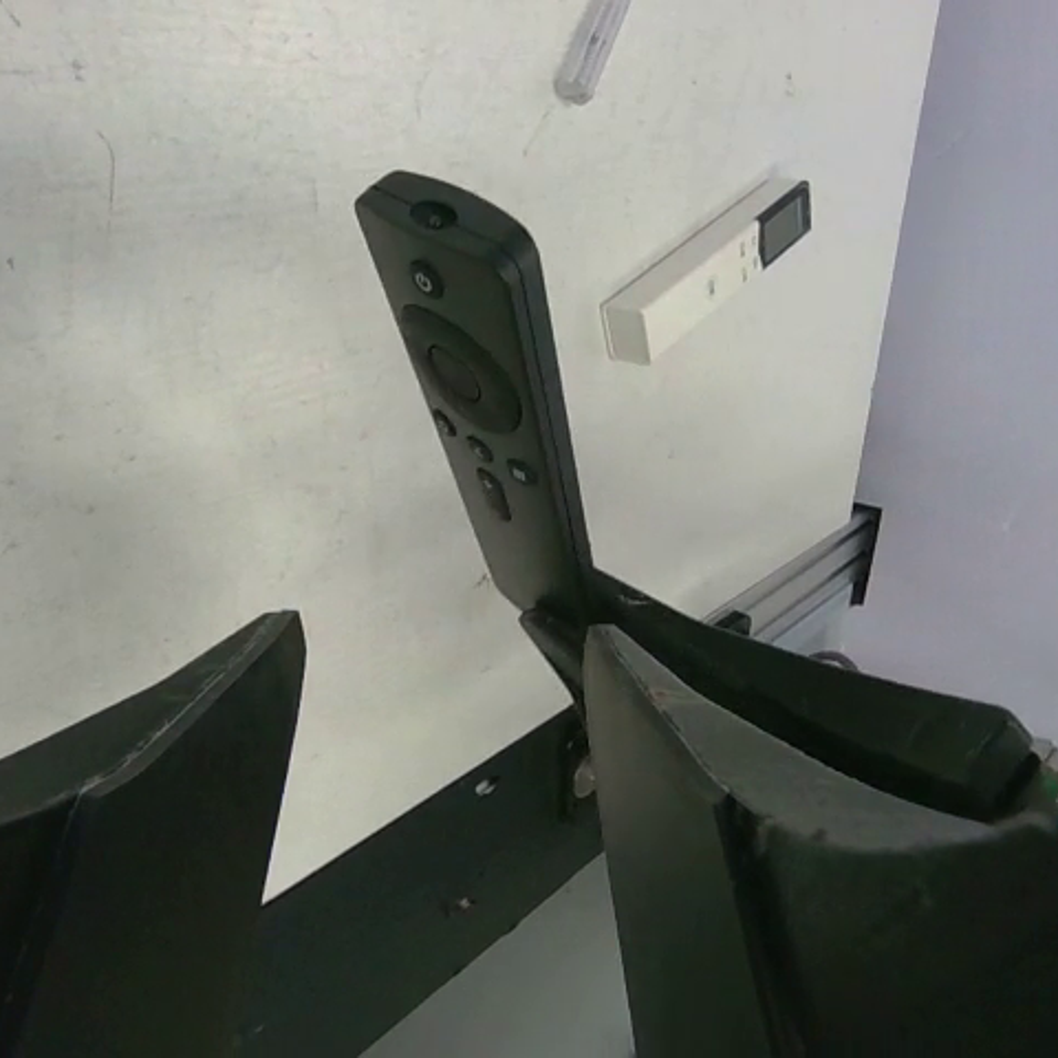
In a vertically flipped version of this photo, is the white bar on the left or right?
Right.

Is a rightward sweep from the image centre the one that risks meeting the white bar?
Yes.

